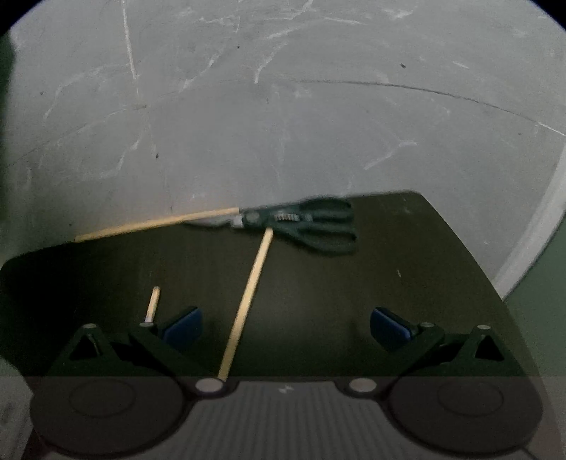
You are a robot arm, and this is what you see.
Prompt: What distance is the scissors seen at (311,226) from the camera at?
Response: Looks like 27 centimetres.

Prompt: What's the distance from my viewpoint to pixel (141,274)?
Response: Depth: 24 centimetres.

Prompt: the camera and pixel (235,47) more than 10 centimetres apart? (yes/no)
Response: Yes.

Prompt: Looking from the camera, how much further away is pixel (307,153) than the chopstick seen at (248,304)?
Response: About 7 centimetres.

